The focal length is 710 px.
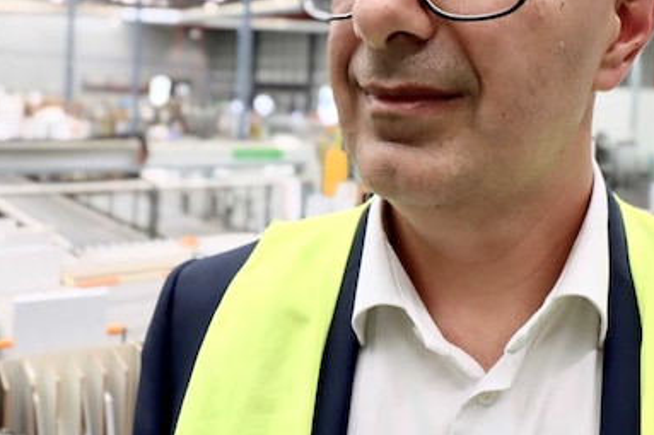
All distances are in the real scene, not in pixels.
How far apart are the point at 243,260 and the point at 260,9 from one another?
16937mm

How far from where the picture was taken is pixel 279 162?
6.54 metres

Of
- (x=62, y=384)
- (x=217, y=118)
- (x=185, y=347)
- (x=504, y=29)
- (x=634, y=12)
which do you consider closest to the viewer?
(x=504, y=29)

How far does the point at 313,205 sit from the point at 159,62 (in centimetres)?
2071

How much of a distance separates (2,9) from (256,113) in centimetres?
605

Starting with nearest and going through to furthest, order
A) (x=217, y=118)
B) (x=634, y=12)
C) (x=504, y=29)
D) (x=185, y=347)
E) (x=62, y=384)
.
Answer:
(x=504, y=29) → (x=634, y=12) → (x=185, y=347) → (x=62, y=384) → (x=217, y=118)

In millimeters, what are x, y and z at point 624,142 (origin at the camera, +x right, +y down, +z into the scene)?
(3866, -988, 9055)

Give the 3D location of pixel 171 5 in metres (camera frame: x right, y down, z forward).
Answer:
(-4.80, -6.60, 21.65)

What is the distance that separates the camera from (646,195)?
7.66m

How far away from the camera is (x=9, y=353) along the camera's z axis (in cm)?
243

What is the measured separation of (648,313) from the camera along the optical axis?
2.60 feet

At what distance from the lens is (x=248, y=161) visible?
609 centimetres

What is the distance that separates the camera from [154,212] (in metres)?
6.57

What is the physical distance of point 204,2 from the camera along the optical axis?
67.2 feet

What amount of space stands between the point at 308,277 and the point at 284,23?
17341 mm

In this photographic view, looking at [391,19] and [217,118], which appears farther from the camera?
[217,118]

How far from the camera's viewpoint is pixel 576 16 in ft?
2.30

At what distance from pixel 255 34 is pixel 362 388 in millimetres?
24020

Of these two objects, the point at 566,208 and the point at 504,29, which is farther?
the point at 566,208

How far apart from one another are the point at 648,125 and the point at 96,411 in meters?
9.94

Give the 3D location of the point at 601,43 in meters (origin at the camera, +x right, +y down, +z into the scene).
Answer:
(0.30, -0.19, 0.75)

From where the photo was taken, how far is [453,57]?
680 millimetres
